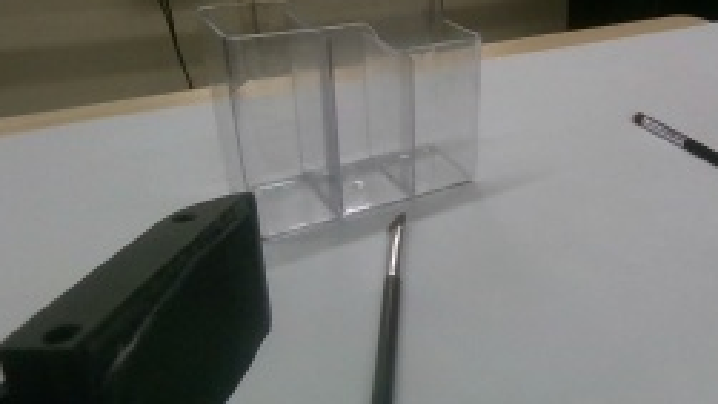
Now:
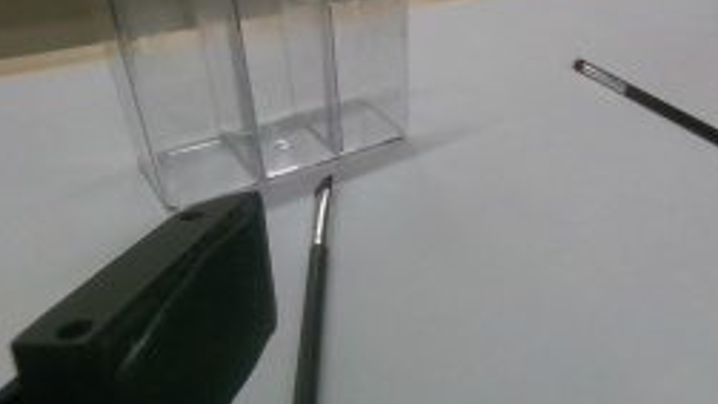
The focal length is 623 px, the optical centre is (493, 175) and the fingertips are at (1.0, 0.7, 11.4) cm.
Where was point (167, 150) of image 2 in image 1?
[256, 185]
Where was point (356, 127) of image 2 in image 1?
[426, 170]
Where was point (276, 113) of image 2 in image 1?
[354, 155]
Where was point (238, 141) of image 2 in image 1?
[320, 180]
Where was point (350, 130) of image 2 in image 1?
[421, 173]
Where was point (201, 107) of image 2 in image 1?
[289, 147]
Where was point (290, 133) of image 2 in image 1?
[365, 174]
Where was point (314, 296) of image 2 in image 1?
[388, 323]
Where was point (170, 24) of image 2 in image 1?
[271, 71]
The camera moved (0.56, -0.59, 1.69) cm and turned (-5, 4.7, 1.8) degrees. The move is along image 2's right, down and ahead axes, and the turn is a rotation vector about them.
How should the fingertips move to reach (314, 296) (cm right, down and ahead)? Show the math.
Match in image 1: (388, 323)
Lens distortion: small
With the camera's turn undone = (388, 323) rotated by (5, -4.7, -1.8) degrees = (341, 273)
Disparity in x = 341 − 314 = 27 px
Pixels from centre = 341 − 493 = -152 px
Depth = (focal length × move right − pixels from centre × move ahead) / disparity = (623 × 0.56 − (-152) × 1.69) / 27 = (348.88 − (-256.88)) / 27 = 605.76 / 27 = 22.4 cm
Right of the camera = (x − centre x) × depth / focal length = (314 − 493) × 22.4 / 623 = -6.4 cm
Down from the camera = (y − centre y) × depth / focal length = (296 − 175) × 22.4 / 623 = 4.4 cm
Offset = (right, down, depth) − fingertips = (-6.4, 4.4, 22.4) − (1.0, 0.7, 11.4) = (-7.4, 3.7, 11.0) cm
Would the fingertips close on that exact spot? no
